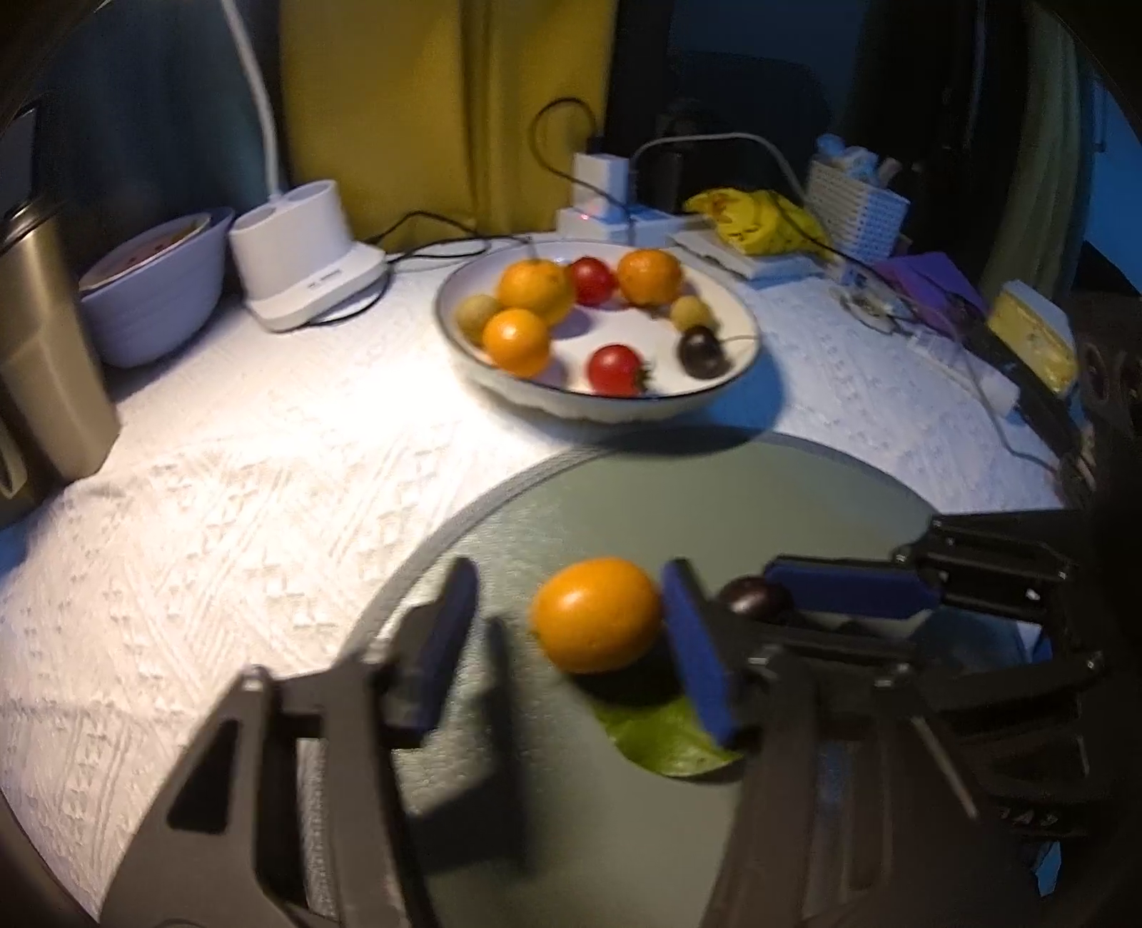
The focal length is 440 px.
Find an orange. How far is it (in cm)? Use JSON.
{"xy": [597, 617], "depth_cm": 10.5}
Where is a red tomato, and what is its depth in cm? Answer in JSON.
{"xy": [592, 281], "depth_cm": 24.4}
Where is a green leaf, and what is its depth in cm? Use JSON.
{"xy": [664, 739], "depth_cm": 10.5}
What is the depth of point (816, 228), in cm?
32.5
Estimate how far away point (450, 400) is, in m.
0.20
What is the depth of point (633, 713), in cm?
11.1
